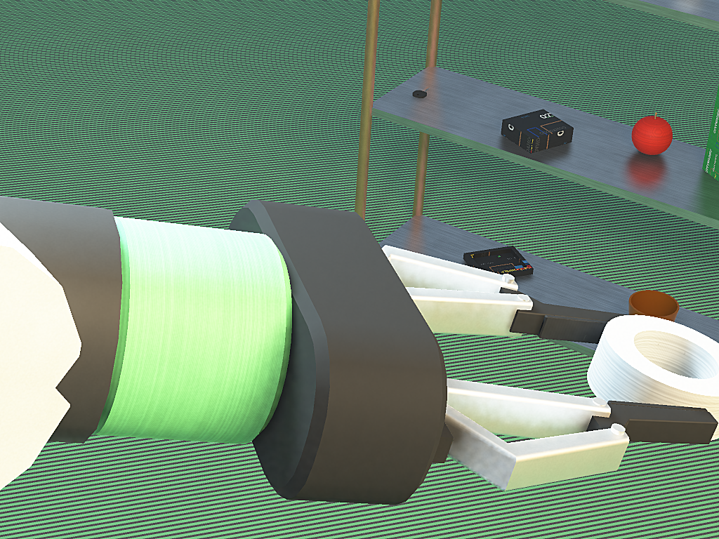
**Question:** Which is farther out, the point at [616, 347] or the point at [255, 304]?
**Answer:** point at [616, 347]

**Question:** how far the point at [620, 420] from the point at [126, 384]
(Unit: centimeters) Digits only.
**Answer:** 16.3

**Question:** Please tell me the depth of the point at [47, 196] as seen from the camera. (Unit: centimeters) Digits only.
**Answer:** 279.5

